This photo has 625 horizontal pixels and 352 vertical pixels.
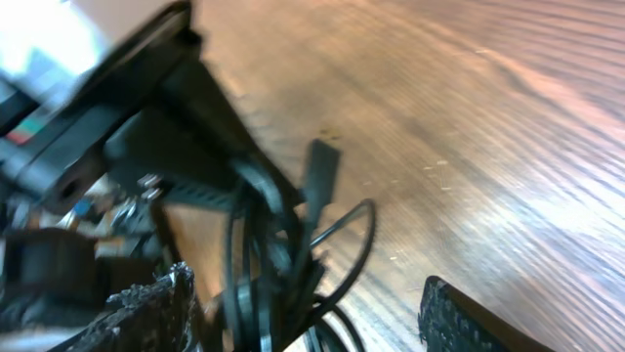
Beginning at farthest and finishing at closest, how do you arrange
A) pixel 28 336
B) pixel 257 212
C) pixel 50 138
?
pixel 28 336 > pixel 257 212 > pixel 50 138

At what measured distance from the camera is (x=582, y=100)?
0.631ft

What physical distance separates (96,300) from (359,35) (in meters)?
0.353

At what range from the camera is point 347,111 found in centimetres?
29.7

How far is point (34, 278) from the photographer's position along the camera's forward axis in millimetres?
257

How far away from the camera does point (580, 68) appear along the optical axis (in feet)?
0.645

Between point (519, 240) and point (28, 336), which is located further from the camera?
point (28, 336)

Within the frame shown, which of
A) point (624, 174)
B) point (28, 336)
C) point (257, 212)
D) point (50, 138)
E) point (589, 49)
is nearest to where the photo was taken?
point (50, 138)

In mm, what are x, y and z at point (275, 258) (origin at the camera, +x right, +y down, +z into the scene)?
(-12, 30, 112)

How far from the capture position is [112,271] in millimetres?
321

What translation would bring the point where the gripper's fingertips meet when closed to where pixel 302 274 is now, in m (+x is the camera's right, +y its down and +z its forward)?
(-0.003, 0.001, 0.017)

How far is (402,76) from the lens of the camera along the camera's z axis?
270mm

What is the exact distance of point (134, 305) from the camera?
0.069m

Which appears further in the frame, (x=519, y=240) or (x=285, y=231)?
(x=519, y=240)

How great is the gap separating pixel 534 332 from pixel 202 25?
0.553 metres

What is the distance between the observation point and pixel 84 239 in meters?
0.309

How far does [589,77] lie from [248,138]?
21.1 cm

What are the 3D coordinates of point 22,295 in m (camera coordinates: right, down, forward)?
(-0.225, 0.095, 0.247)

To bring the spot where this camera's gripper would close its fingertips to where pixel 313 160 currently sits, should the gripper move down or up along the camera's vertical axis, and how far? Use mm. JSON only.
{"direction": "up", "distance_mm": 40}

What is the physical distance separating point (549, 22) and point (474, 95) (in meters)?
0.064

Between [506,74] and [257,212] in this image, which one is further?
[506,74]

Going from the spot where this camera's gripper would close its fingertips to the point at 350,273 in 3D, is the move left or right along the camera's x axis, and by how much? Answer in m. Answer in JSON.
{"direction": "right", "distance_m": 0.031}

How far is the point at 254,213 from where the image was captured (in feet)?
0.403

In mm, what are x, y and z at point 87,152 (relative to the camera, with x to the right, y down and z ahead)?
(-70, -7, 99)

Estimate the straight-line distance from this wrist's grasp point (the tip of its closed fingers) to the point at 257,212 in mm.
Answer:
41

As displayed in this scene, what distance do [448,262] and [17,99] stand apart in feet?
0.775

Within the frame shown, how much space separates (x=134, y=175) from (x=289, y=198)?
0.193 feet
